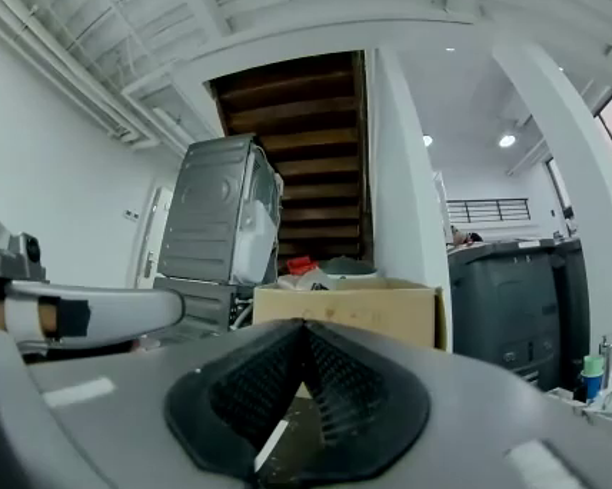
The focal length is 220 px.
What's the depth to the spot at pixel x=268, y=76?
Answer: It's 143.5 cm away.
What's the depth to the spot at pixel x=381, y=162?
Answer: It's 163.7 cm away.
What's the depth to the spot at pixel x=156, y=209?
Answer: It's 243.3 cm away.
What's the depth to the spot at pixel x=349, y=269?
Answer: It's 148.5 cm away.
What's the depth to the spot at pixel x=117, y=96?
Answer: It's 141.5 cm away.
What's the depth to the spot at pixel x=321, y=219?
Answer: It's 232.4 cm away.
